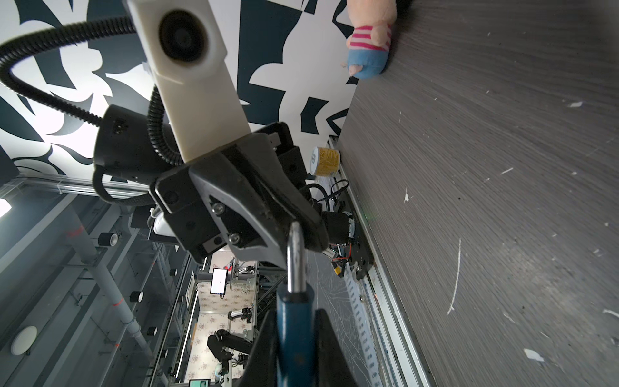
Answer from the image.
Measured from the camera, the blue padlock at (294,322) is 6.9 centimeters away.
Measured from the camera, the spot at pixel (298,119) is 64.5 centimeters away.
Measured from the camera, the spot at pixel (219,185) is 10.7 centimeters away.
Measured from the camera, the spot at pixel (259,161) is 11.8 centimeters away.
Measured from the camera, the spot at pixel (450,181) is 25.0 centimeters away.
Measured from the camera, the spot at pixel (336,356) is 6.5 centimeters away.
